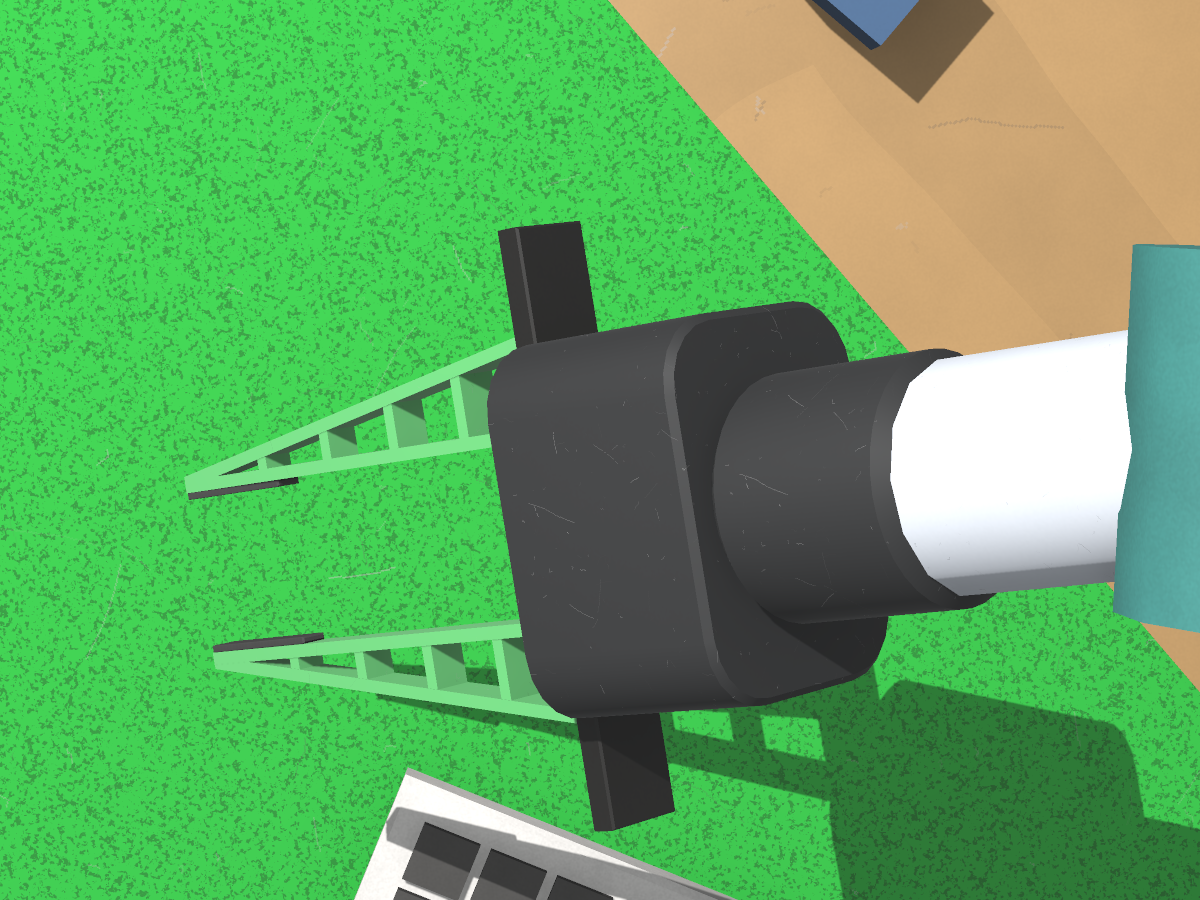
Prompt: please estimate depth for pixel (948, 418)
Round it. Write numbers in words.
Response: Fifty-seven centimetres

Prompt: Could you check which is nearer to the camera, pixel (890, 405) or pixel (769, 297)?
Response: Pixel (890, 405)

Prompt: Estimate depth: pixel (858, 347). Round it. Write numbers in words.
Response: Eighty-five centimetres

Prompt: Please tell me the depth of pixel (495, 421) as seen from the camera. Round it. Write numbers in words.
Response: Sixty-three centimetres

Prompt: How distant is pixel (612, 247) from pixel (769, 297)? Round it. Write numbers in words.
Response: Four centimetres

